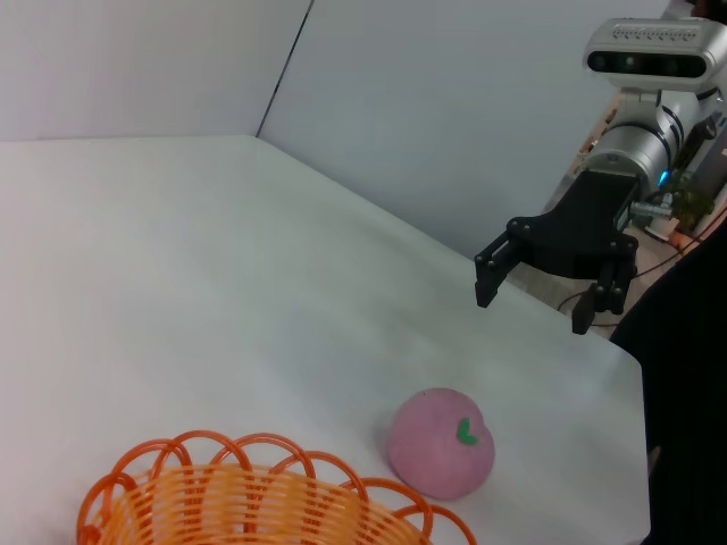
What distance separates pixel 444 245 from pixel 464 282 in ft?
0.35

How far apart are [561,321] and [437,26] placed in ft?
1.27

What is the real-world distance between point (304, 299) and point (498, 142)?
0.41 metres

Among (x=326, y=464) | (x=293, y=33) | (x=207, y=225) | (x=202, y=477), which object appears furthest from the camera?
(x=293, y=33)

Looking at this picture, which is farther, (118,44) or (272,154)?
(272,154)

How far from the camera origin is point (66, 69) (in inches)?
22.77

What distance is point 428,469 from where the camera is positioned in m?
0.39

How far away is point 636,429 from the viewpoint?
2.070 ft

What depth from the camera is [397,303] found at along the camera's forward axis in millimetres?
636

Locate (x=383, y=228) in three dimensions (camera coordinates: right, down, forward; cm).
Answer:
(3.3, -5.7, 83.3)

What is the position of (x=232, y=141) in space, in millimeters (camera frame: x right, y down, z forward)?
(-154, -168, 866)

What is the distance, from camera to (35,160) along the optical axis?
55.5cm

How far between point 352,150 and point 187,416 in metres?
0.61

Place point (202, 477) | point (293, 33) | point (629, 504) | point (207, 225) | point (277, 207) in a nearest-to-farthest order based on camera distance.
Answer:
point (202, 477), point (629, 504), point (207, 225), point (277, 207), point (293, 33)

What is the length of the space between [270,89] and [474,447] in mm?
657

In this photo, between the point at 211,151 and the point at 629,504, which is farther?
the point at 211,151

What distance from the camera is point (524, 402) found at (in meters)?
0.57

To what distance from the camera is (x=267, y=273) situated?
0.57 meters

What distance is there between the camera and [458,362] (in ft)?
1.91

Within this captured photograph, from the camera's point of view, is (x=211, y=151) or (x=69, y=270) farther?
(x=211, y=151)

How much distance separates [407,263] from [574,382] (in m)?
0.21

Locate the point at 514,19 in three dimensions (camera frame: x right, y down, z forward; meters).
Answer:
(0.185, -0.300, 0.818)

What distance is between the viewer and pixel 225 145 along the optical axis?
83.7 centimetres
